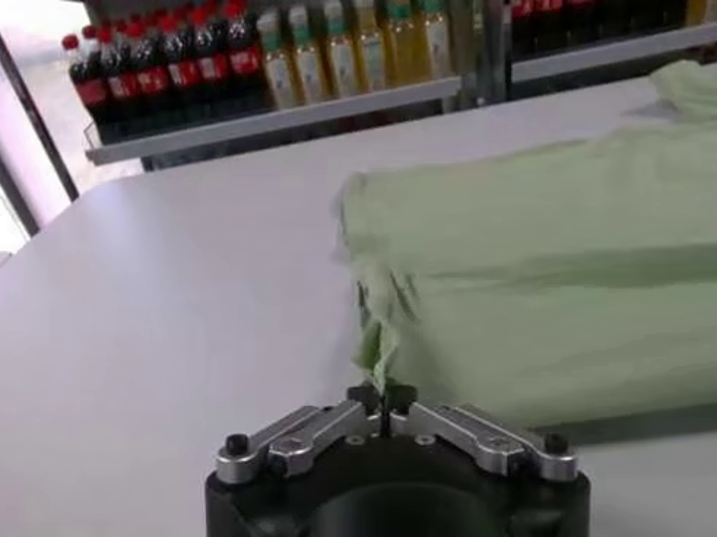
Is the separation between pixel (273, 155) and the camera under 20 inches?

No.

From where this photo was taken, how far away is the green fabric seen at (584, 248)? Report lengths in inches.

Approx. 12.4 inches.

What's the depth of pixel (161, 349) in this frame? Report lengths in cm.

Approx. 32.2 centimeters.

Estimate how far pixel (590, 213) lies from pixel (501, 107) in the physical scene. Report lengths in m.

Approx. 0.311 meters.

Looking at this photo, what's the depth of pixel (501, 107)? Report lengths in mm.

Approx. 618 millimeters.

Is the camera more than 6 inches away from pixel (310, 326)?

Yes.

